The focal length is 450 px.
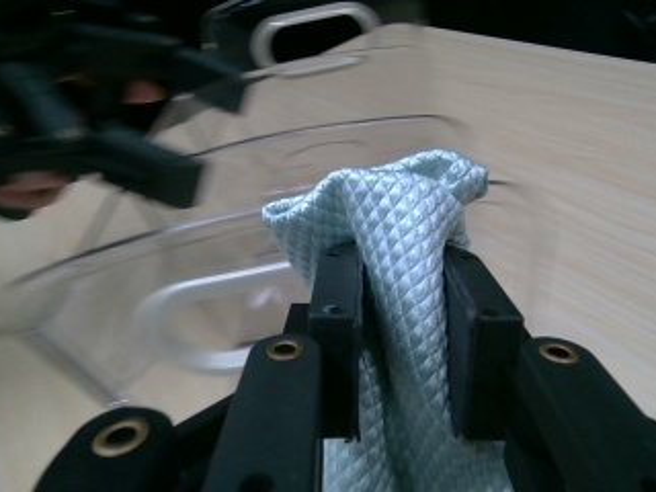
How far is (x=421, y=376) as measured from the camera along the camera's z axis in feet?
0.267

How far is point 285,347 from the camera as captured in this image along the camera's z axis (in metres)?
0.070

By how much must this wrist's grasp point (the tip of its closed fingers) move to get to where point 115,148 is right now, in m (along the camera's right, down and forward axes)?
(-0.093, -0.042, 0.056)

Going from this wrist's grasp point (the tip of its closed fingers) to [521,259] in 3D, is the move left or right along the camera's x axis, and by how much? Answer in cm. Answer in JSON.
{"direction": "right", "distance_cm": 10.7}

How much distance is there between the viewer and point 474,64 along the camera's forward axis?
49.4cm

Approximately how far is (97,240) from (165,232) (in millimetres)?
63

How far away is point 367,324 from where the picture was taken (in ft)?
0.294

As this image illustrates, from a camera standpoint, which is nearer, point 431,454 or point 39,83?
point 431,454

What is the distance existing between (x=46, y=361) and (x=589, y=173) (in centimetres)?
39.8

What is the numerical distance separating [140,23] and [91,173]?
109 millimetres

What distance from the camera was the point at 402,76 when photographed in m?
0.509

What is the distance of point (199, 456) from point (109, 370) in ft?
0.820

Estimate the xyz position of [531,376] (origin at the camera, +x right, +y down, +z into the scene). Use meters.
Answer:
(0.029, 0.018, 0.061)

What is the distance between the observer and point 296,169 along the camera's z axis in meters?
0.407

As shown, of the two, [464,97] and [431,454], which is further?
[464,97]

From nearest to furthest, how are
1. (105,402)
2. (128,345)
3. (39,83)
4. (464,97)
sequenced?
(39,83)
(105,402)
(128,345)
(464,97)

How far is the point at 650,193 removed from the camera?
0.290 m

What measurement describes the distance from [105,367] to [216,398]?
0.084m

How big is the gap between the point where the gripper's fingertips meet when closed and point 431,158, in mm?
32

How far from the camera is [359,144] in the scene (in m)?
0.414

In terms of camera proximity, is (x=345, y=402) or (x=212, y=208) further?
(x=212, y=208)

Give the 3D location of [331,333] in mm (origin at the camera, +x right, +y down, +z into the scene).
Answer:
(1, 14, 72)

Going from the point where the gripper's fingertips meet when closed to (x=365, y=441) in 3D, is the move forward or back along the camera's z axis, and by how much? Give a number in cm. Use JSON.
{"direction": "back", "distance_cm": 3.0}

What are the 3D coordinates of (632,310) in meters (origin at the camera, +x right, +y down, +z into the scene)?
(0.164, 0.035, 0.231)

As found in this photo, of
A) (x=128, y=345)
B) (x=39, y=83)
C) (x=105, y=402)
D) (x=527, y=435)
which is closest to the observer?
(x=527, y=435)

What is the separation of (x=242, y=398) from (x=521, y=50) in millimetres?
556

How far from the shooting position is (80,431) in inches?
2.22
